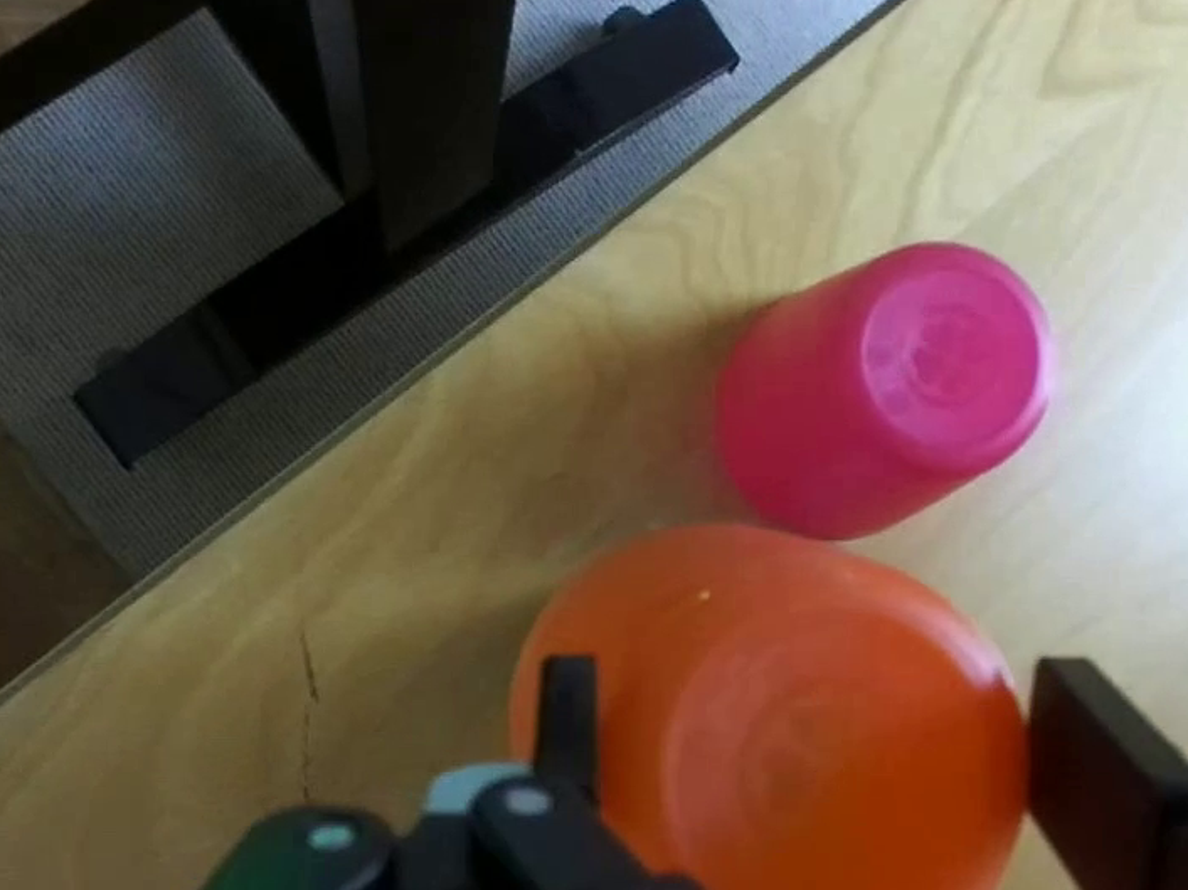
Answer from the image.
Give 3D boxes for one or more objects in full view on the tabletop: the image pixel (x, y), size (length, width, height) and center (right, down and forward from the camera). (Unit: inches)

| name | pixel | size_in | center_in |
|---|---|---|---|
| pink plastic cup | [864, 397] | [2.5, 2.4, 3.3] | [2.8, -0.3, 13.2] |

